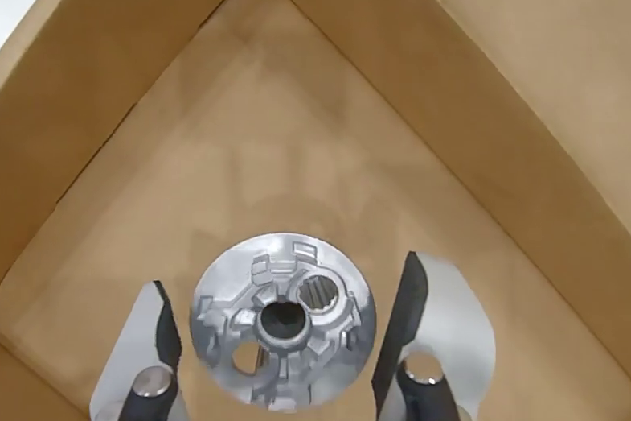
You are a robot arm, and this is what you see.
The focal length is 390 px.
Prompt: Width of the central hub seen at 281,328 please. I need it in inches. Answer in JSON.
Response: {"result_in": 0.6}

